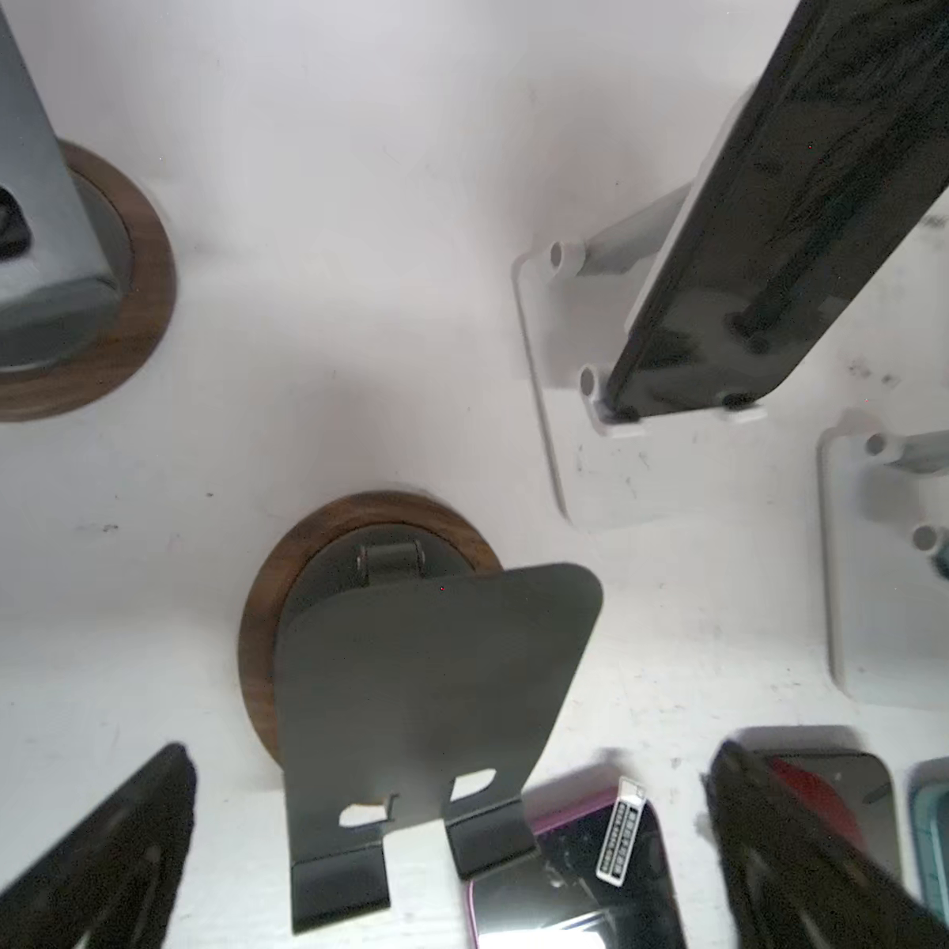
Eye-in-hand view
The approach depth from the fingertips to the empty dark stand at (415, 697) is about 0.016 meters.
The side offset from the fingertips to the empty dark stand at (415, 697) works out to 0.007 meters left.
